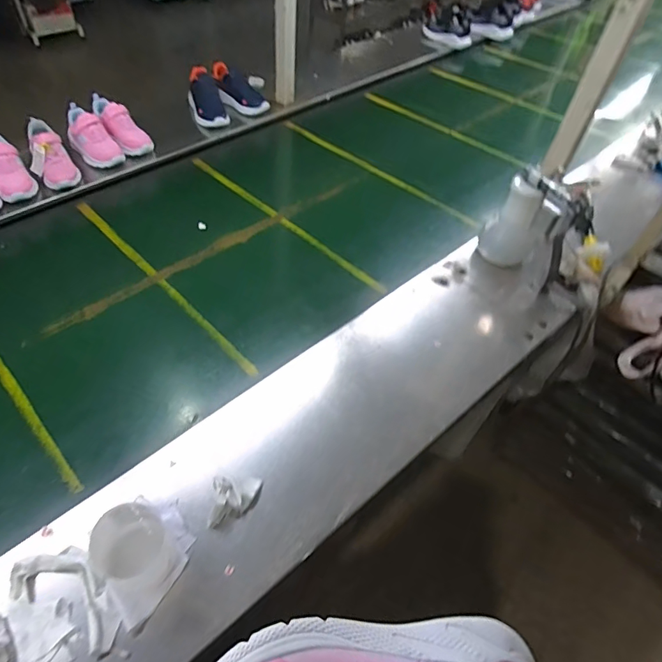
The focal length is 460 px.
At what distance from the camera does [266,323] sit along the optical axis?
3.026 feet

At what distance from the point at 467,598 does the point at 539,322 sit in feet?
2.633

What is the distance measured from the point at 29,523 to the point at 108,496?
0.113 meters

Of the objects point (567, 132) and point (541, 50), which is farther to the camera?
point (541, 50)

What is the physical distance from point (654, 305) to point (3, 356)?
1.244 meters

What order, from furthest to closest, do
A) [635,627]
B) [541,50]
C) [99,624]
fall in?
[541,50] > [635,627] > [99,624]

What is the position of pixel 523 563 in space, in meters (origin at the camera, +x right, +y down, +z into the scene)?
(0.526, 0.646, 1.290)

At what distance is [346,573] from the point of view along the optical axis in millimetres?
1258

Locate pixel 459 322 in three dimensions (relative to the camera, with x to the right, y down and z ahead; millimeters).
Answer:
(242, -13, 931)

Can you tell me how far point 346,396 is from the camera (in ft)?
2.602

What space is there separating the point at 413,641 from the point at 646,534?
1331 mm

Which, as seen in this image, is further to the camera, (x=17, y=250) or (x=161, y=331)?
(x=17, y=250)

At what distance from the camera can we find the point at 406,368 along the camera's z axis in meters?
0.848

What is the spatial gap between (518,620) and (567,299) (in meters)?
0.855

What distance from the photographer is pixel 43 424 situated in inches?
28.31

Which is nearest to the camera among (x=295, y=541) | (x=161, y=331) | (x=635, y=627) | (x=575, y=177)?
(x=295, y=541)

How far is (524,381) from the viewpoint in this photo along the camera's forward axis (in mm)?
1170

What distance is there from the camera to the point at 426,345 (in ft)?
2.918

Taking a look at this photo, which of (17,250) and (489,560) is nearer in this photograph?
(17,250)

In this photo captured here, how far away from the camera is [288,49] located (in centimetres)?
135.9

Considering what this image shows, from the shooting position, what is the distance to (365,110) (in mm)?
1543

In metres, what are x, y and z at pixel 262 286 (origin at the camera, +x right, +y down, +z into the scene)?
(-0.148, -0.089, 0.979)

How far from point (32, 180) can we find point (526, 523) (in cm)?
156.8
